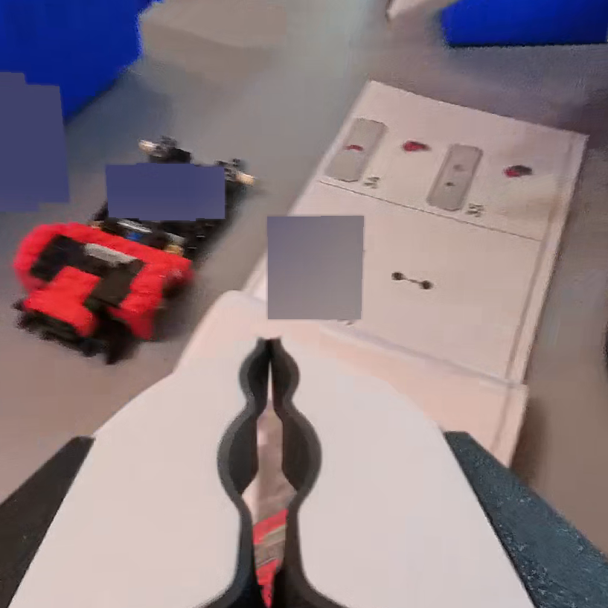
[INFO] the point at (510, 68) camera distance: 401 mm
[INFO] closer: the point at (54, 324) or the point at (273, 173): the point at (54, 324)
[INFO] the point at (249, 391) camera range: 109 mm
